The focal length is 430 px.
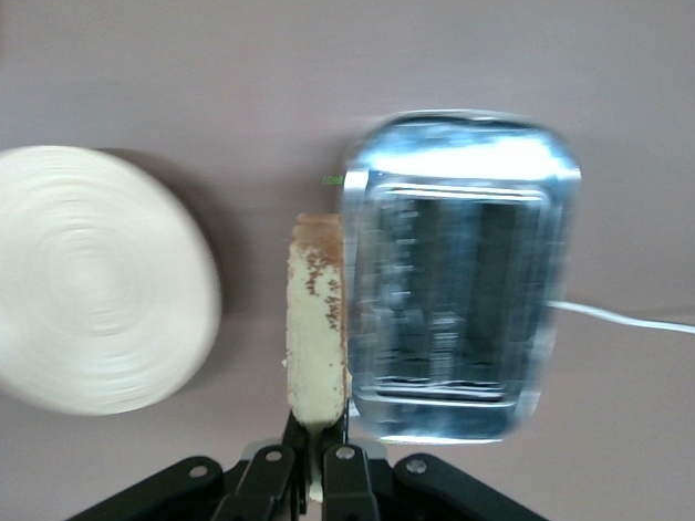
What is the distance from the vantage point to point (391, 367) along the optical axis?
1.082 ft

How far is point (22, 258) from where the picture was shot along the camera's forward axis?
47.1 cm

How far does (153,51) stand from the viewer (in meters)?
0.432

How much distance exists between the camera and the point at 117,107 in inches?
17.56

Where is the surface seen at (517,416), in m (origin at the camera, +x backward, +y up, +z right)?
(-0.325, -0.120, 0.130)

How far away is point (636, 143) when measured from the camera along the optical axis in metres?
0.440

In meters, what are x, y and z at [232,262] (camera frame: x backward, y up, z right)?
(-0.484, -0.003, -0.130)

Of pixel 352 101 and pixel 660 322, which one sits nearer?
pixel 352 101

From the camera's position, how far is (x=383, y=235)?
0.954ft

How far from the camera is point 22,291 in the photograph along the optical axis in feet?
1.577

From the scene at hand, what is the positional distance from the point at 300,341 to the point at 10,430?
2.039ft

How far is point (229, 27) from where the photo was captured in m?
0.424

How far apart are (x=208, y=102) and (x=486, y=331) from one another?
0.351 m

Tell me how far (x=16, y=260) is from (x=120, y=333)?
0.136m

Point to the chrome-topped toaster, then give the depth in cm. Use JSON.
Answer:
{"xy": [455, 294], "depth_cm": 32.4}

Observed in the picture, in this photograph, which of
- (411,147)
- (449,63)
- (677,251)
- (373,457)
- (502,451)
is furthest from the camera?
(502,451)

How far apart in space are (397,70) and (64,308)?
454mm

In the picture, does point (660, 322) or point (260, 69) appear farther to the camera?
point (660, 322)

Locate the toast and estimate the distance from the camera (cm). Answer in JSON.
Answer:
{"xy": [317, 329], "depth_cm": 13.0}
